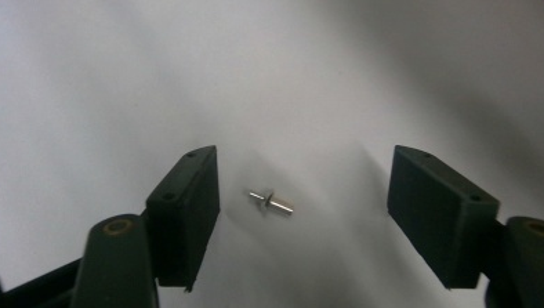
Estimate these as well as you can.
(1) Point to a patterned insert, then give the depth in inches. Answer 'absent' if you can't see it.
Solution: absent
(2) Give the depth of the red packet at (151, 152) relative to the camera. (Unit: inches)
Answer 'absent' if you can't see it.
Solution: absent
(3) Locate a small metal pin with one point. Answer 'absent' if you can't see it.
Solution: (271, 202)
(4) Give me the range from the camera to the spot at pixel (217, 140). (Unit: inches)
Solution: 4.8 in.
